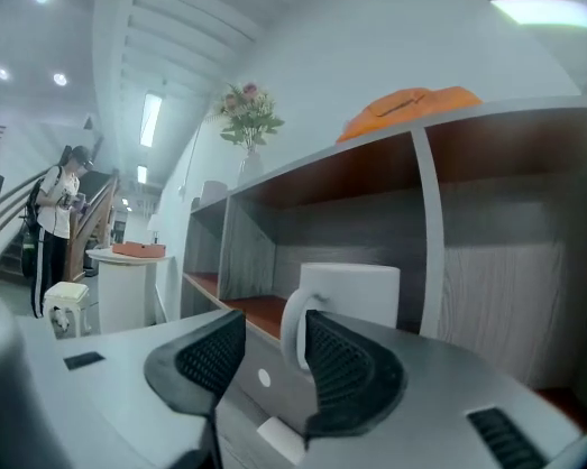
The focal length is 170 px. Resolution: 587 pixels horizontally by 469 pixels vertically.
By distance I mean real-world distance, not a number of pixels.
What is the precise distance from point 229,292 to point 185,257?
0.319m

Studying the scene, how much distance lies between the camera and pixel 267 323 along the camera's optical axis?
0.223 m

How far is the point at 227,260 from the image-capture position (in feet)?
1.020

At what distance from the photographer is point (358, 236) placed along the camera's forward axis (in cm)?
27.2

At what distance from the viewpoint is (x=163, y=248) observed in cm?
96.9

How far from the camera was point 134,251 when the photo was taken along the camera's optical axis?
0.744m

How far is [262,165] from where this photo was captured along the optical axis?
1.303 feet

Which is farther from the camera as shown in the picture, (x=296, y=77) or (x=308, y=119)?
(x=296, y=77)

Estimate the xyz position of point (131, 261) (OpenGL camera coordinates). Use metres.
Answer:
(-0.851, -0.155, -0.670)

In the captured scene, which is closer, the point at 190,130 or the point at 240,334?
the point at 240,334

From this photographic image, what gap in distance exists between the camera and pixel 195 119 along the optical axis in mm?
1979

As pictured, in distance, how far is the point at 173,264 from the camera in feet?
4.276

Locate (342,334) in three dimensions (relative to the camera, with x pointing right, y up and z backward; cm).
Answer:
(2.2, -4.3, -6.6)

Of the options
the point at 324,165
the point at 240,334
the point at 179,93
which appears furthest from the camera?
the point at 179,93

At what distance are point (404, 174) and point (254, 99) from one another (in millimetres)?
348

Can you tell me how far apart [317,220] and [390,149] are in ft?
0.663

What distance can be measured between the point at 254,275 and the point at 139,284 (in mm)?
937
